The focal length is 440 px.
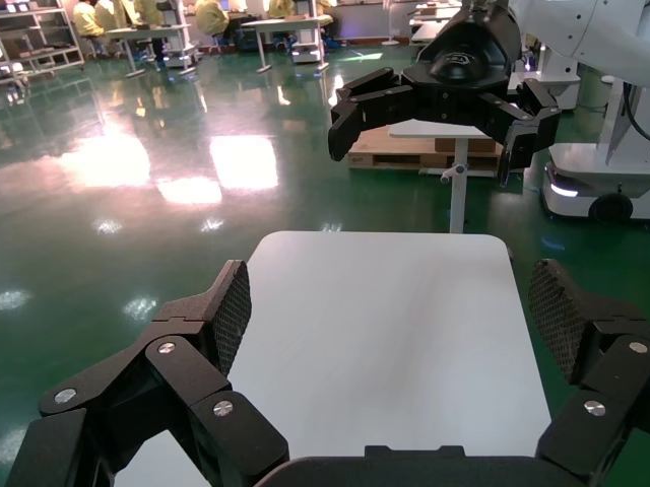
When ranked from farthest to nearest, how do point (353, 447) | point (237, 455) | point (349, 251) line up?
point (349, 251) > point (353, 447) > point (237, 455)

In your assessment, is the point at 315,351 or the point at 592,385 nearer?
the point at 592,385

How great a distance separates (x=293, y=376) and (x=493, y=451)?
0.948ft

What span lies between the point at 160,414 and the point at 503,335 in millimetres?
699

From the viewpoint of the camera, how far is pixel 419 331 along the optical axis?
718 mm

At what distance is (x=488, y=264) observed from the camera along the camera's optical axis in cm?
86.5

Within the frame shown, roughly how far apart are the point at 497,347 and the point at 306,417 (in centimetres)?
32.2

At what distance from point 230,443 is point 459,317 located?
715mm

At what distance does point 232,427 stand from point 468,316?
0.720 meters

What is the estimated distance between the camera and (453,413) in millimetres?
588

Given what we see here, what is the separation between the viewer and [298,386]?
0.636 metres

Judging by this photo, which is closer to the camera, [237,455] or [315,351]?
[237,455]

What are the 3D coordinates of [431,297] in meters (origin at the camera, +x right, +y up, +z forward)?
(0.192, -0.098, 0.787)

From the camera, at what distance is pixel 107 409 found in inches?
3.76

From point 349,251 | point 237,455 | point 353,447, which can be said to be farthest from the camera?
point 349,251

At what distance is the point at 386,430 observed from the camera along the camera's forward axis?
572 mm

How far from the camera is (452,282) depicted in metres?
0.822

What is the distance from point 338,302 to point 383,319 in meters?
0.086

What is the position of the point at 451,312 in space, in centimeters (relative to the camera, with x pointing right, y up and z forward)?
(22.0, -12.1, 75.3)

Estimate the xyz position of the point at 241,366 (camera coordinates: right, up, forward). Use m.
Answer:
(-0.123, -0.184, 0.663)

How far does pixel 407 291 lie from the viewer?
0.801m

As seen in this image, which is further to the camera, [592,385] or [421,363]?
[421,363]

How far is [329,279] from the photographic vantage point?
32.71 inches
